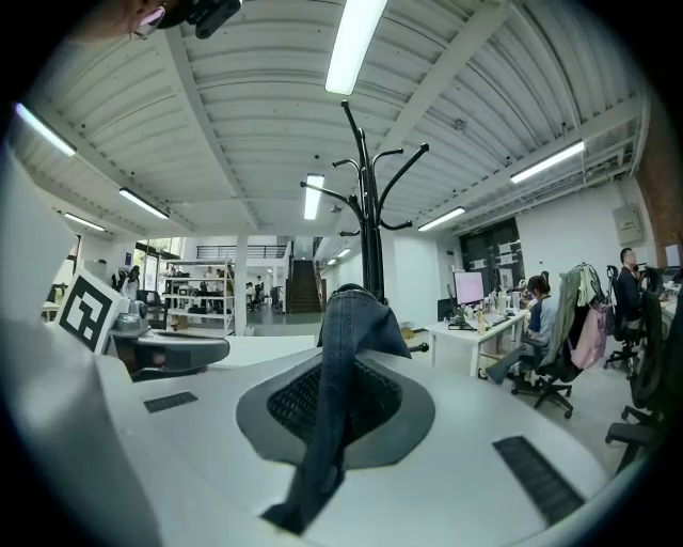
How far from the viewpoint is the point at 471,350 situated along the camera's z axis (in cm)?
206.0

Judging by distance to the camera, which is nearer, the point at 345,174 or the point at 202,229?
the point at 345,174

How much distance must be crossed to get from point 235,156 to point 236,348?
2261mm

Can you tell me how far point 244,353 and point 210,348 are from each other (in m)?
1.040

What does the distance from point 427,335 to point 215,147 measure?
485.4 centimetres

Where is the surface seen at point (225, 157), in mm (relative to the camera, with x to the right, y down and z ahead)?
(-1532, -1494, 1595)

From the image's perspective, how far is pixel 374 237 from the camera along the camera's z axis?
0.436 meters

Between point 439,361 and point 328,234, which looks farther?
point 328,234

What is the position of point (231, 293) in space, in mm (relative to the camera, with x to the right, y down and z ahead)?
(-2883, 587, 3704)

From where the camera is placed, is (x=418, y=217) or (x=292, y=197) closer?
(x=292, y=197)

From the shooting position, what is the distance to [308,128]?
1.419 m

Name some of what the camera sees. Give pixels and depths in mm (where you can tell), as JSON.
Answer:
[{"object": "denim jeans", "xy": [348, 321]}, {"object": "rack", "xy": [368, 214], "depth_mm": 438}]

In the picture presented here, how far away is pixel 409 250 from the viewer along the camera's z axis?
3.751 m

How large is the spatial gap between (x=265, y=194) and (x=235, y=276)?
7.089 feet

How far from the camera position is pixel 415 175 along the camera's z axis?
2249 mm

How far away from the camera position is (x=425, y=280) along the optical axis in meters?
3.712

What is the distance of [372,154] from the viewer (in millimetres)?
1853

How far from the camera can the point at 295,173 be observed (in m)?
2.169
